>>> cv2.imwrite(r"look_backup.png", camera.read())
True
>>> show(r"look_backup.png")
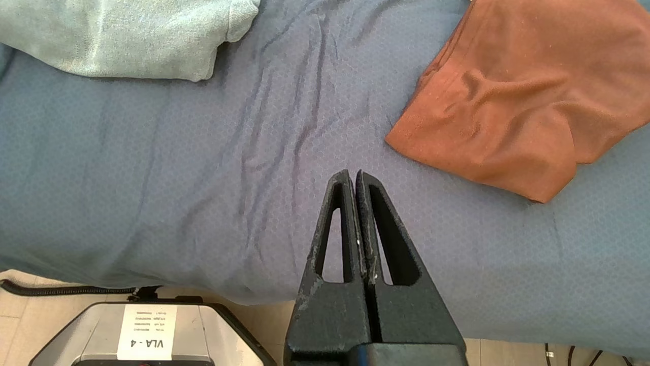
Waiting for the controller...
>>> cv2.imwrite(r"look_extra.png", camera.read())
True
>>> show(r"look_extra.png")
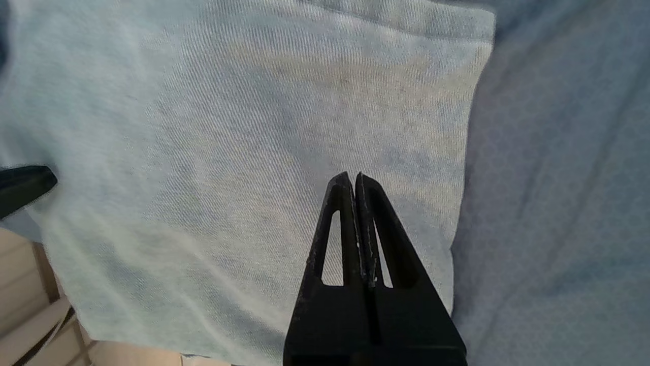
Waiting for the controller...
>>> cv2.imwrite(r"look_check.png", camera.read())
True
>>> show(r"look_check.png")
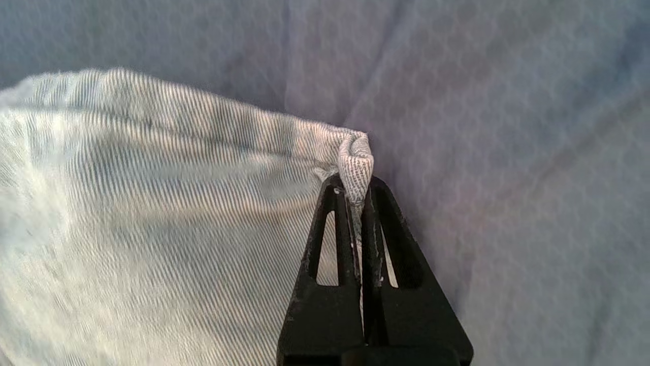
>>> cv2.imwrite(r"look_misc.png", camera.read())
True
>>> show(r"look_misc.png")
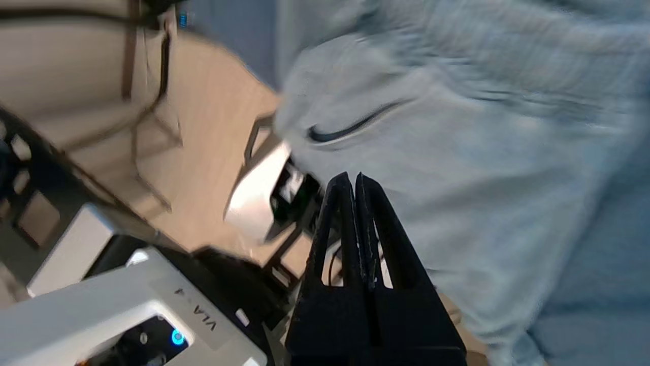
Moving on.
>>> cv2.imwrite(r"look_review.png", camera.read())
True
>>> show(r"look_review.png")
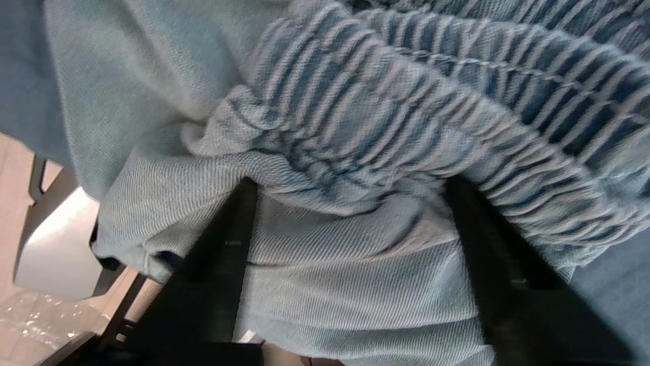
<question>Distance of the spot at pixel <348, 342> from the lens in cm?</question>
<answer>12.7 centimeters</answer>
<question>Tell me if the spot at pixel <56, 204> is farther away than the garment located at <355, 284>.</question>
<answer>Yes</answer>
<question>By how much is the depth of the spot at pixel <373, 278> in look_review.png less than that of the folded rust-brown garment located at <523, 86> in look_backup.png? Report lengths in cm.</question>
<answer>24.1 centimeters</answer>
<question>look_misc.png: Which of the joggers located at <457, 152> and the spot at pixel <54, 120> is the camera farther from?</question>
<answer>The spot at pixel <54, 120></answer>
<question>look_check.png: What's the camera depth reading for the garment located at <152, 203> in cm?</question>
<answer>12.0 centimeters</answer>
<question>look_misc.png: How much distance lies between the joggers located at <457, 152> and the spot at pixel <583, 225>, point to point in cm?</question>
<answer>9.9 centimeters</answer>
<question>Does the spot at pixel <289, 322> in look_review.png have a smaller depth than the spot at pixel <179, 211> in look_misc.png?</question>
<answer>Yes</answer>
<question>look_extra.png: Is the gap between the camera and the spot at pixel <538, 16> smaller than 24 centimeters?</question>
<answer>Yes</answer>
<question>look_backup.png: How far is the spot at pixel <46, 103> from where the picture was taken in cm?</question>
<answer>38.1 centimeters</answer>
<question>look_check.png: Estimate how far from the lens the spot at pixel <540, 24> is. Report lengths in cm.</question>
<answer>11.2 centimeters</answer>
